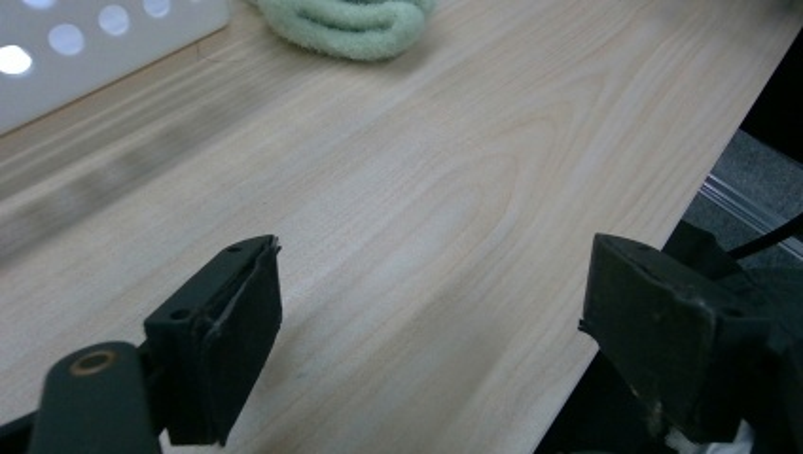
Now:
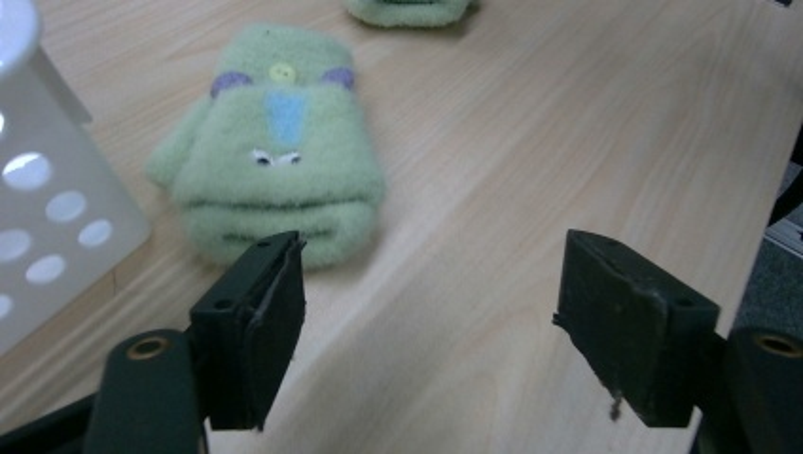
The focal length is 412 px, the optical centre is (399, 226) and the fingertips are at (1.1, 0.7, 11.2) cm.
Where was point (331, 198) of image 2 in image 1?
out of view
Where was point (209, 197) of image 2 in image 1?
out of view
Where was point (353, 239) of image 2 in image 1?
[408, 31]
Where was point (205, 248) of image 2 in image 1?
[276, 20]
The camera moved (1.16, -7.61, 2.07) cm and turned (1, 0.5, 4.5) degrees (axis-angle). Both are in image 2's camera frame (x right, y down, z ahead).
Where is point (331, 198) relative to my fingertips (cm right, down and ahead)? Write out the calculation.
Match in image 1: out of view, so can't triangulate
Depth by eye ~ 13.7 cm
Right of the camera = (x - centre x) * depth / focal length = (331 - 399) * 13.7 / 412 = -2.3 cm
Down from the camera = (y - centre y) * depth / focal length = (198 - 226) * 13.7 / 412 = -0.9 cm
From the fingertips = (right, down, depth) - fingertips = (-2.3, -0.9, 13.7) - (1.1, 0.7, 11.2) = (-3.4, -1.6, 2.5) cm
Would closing now pinch that exact spot? no
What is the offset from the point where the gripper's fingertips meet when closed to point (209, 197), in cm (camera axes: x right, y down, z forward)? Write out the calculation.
Match in image 1: out of view, so can't triangulate
Depth by eye ~ 13.1 cm
Right of the camera = (x - centre x) * depth / focal length = (209 - 399) * 13.1 / 412 = -6.0 cm
Down from the camera = (y - centre y) * depth / focal length = (197 - 226) * 13.1 / 412 = -0.9 cm
From the fingertips = (right, down, depth) - fingertips = (-6.0, -0.9, 13.1) - (1.1, 0.7, 11.2) = (-7.1, -1.6, 1.9) cm
Would closing now pinch that exact spot? no
